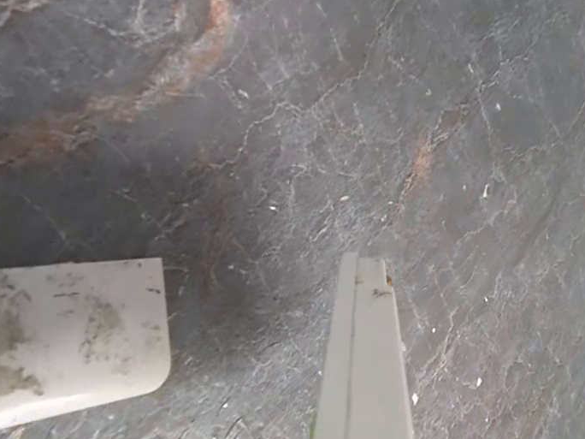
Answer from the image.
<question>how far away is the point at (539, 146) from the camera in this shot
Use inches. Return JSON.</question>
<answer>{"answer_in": 13}</answer>
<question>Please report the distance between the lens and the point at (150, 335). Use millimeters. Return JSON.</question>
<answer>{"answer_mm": 168}</answer>
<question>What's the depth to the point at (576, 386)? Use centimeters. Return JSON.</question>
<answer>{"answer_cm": 36}</answer>
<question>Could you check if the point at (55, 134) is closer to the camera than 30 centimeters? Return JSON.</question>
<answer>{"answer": true}</answer>
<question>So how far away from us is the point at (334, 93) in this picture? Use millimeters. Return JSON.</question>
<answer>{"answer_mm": 236}</answer>
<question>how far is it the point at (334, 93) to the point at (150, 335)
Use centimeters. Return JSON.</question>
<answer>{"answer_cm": 12}</answer>
